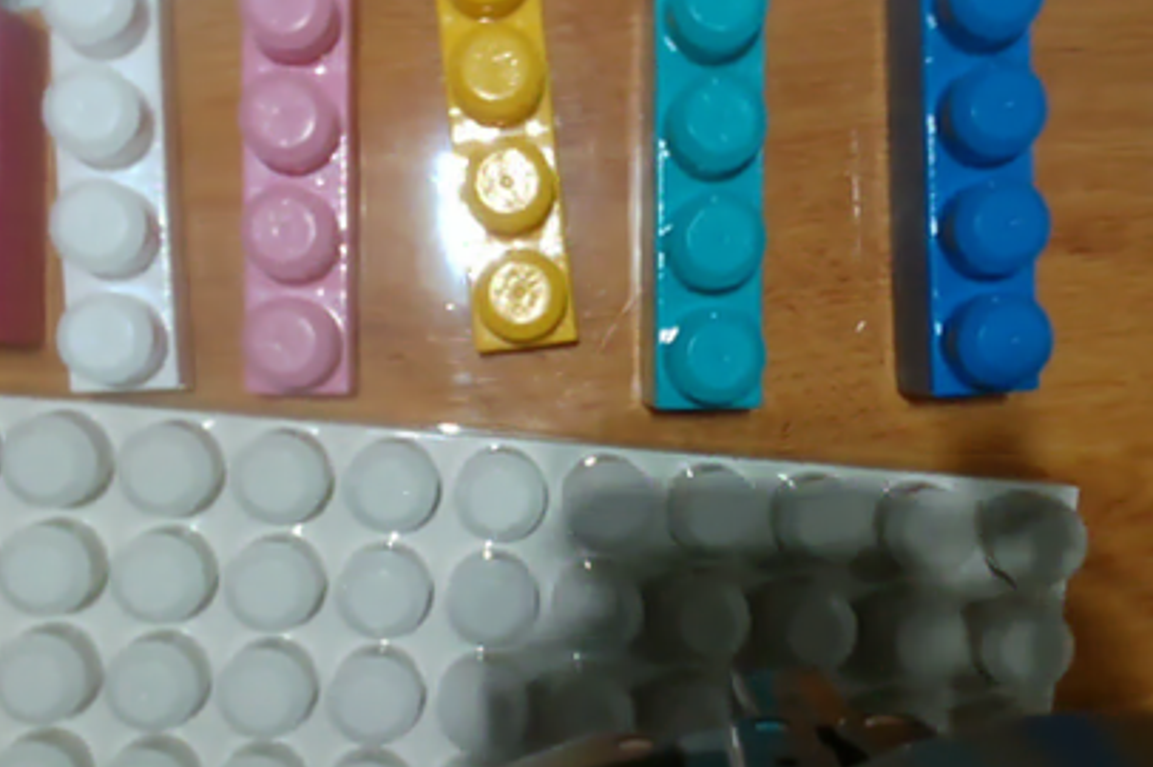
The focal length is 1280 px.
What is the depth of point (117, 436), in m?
0.377
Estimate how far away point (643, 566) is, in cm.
38.6
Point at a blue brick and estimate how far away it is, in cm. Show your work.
Pixel: (969, 211)
Edge pixels: (893, 171), (1032, 167)
Span in pixels = √((1032 − 893)² + (171 − 167)²) = 139 px
Physical span ≈ 4.0 cm
Distance = focal length × physical span / span in pixels = 1280 × 4.0 / 139 = 36.8 cm
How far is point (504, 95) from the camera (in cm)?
36.4
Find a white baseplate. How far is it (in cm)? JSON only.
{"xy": [813, 544], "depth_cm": 37.8}
